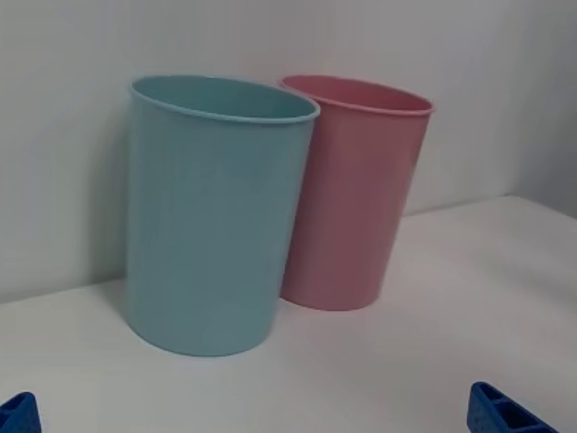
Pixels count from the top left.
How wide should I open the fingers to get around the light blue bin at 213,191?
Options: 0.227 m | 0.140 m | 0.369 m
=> 0.140 m
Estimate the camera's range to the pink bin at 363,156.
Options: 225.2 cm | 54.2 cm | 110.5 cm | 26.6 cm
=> 54.2 cm
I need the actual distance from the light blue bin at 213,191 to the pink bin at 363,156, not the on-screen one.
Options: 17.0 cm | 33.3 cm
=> 17.0 cm
